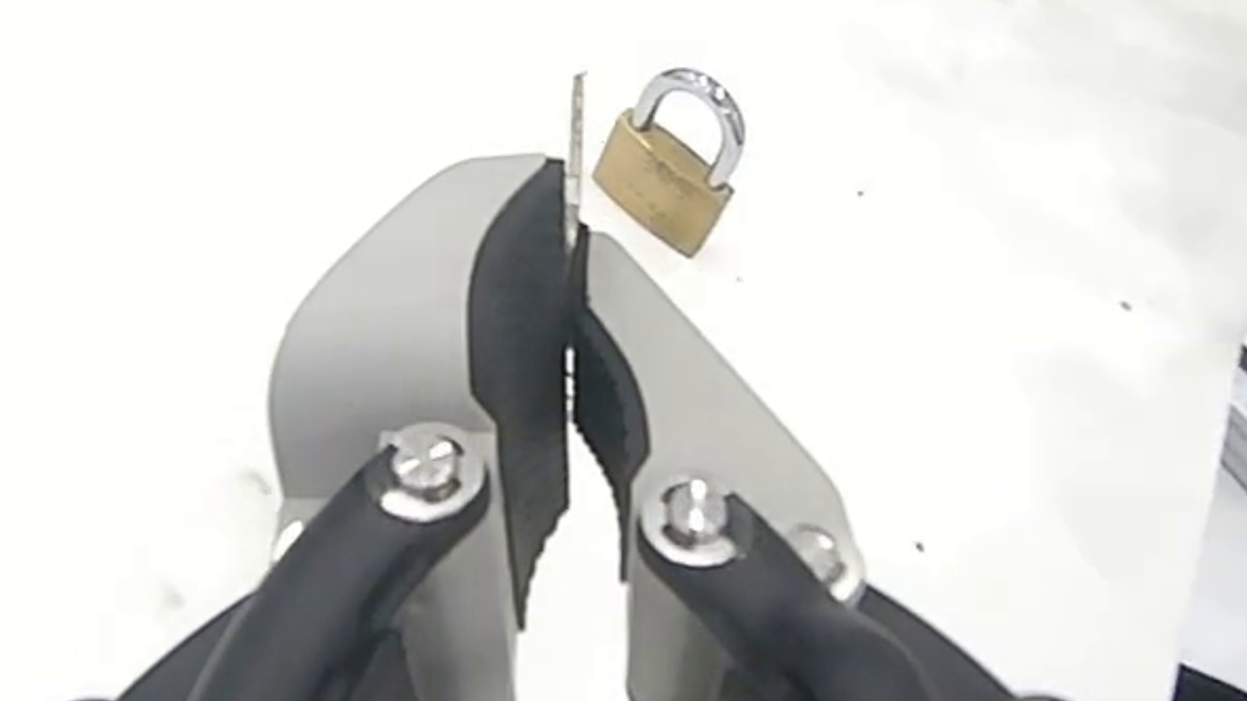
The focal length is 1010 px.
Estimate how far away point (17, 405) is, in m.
0.254
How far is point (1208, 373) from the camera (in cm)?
37.7
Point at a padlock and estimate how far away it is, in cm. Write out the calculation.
Position in the image: (647, 169)
Endpoints: (622, 116), (729, 187)
Size in pixels = √((729 - 622)² + (187 - 116)²) = 128 px
Physical size ≈ 4.1 cm
Distance from the camera = focal length · physical size / size in pixels = 1010 · 4.1 / 128 = 32.4 cm
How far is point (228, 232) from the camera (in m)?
0.299
